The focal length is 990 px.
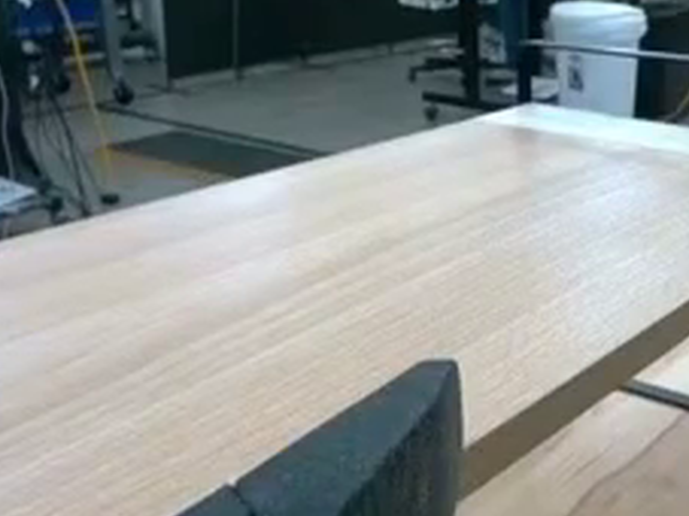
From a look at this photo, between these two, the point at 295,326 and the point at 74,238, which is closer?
the point at 295,326

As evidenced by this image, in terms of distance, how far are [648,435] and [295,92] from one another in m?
4.915

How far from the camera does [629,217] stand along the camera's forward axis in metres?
0.322

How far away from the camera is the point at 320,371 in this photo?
0.235m

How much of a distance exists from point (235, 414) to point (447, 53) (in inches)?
224.14

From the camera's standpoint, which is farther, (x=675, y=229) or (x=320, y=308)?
(x=675, y=229)

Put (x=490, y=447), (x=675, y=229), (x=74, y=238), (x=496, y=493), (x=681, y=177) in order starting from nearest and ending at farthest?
(x=490, y=447)
(x=675, y=229)
(x=74, y=238)
(x=681, y=177)
(x=496, y=493)

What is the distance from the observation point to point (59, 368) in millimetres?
247

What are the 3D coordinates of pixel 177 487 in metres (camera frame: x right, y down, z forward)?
(-0.029, 0.042, 0.196)

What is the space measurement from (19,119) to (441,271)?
132.76 inches

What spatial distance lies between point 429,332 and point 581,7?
4089 millimetres

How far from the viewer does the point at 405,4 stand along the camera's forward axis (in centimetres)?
601.6

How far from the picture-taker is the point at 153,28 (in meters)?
5.218

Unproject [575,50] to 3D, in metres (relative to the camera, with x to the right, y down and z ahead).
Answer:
(0.962, -0.877, 4.033)

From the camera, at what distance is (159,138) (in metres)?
4.464

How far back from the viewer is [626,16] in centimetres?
400.7

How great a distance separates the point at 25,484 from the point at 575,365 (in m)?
0.113

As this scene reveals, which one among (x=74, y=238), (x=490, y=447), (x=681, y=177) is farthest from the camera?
(x=681, y=177)

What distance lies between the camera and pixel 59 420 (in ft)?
0.732

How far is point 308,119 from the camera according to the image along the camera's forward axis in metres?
4.679

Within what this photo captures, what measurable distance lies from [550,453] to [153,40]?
5.049m

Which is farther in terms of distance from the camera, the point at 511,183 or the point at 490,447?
the point at 511,183

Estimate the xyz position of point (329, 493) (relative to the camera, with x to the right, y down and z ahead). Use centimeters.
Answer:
(-0.1, 1.7, 7.6)
